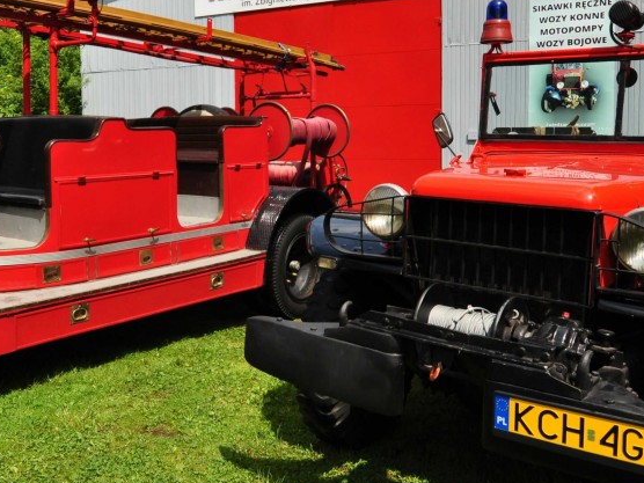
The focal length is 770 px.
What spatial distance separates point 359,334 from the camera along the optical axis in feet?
10.5

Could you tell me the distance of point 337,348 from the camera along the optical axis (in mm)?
3077

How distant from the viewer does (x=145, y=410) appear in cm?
437

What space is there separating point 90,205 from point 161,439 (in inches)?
71.6

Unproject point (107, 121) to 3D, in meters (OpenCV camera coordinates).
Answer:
(-1.46, -0.82, 5.09)

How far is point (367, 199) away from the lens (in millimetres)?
3677

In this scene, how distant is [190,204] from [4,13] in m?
2.36

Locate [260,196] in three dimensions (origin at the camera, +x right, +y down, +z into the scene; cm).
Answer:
(-55, -40, 673)

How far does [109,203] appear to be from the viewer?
205 inches

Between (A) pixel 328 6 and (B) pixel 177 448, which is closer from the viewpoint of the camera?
(B) pixel 177 448

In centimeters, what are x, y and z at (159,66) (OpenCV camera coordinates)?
(-311, -335, 1433)

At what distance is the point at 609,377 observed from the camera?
2.99 meters

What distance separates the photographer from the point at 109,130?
5136 millimetres

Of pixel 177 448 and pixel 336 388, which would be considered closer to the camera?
pixel 336 388

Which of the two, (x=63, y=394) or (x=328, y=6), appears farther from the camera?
(x=328, y=6)

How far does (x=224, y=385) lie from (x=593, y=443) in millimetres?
2646

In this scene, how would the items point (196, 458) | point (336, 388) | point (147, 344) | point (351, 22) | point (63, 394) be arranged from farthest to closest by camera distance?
1. point (351, 22)
2. point (147, 344)
3. point (63, 394)
4. point (196, 458)
5. point (336, 388)

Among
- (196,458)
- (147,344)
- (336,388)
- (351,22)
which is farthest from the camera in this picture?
(351,22)

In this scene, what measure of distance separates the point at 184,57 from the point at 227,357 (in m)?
2.77

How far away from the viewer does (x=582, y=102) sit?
4.72 metres

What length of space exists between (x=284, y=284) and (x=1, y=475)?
338 cm

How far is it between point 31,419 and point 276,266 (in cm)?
277

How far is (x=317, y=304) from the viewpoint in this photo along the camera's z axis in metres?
3.90
